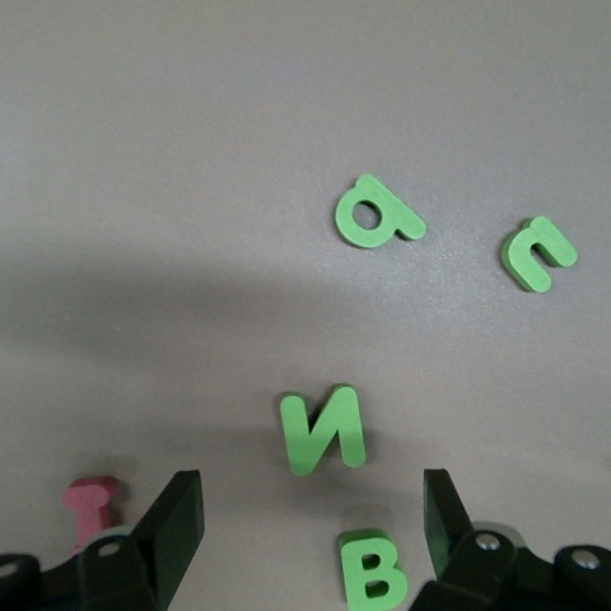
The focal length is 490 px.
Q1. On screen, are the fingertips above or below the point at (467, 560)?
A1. Above.

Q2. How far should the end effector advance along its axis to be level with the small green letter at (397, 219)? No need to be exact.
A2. About 32 mm.

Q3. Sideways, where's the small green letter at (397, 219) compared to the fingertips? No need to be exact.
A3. Right by 31 mm.

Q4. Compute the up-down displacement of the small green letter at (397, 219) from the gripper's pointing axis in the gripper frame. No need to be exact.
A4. Up by 90 mm.

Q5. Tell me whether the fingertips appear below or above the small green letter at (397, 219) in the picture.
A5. Below.

